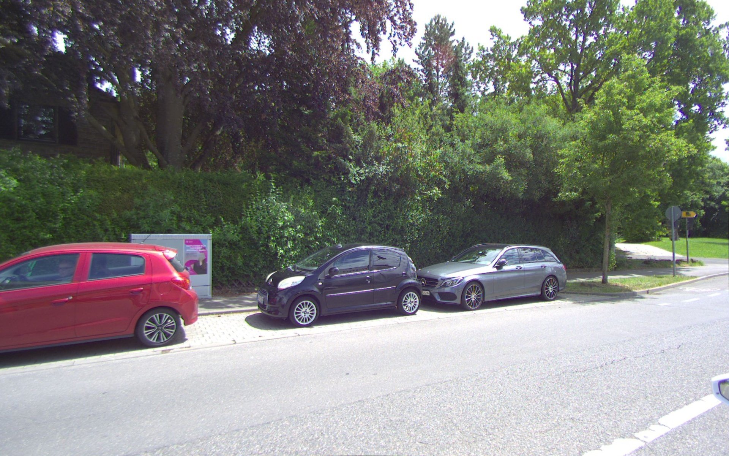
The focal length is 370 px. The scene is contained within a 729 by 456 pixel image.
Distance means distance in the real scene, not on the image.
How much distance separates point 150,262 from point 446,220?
10.3 metres

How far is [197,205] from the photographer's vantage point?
9.91m

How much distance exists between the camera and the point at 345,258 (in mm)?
8719

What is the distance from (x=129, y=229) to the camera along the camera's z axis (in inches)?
350

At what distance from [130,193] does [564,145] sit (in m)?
14.1

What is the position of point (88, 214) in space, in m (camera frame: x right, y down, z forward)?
(-6.44, -0.35, 8.63)

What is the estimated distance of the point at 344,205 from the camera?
12.0 metres

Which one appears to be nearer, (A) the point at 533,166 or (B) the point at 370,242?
(B) the point at 370,242

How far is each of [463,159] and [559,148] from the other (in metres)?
3.13

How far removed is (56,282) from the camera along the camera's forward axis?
5.13 m

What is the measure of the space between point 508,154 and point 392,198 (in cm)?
509

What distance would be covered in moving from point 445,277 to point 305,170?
240 inches

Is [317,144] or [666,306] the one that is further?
[317,144]

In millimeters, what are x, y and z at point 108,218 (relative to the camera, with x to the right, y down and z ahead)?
(-6122, -278, 8852)

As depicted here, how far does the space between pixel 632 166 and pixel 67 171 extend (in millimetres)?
15513

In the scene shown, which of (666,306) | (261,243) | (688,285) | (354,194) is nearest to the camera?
(666,306)

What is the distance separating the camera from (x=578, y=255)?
17360 millimetres

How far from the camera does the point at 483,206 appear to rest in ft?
48.9

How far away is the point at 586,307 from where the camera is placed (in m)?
8.48

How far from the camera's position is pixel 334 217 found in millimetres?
11594

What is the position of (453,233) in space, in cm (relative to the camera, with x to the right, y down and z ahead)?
(321, 11, 1396)

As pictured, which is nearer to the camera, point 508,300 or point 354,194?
point 508,300

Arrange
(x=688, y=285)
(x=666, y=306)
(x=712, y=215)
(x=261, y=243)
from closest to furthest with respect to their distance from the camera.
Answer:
1. (x=666, y=306)
2. (x=261, y=243)
3. (x=688, y=285)
4. (x=712, y=215)
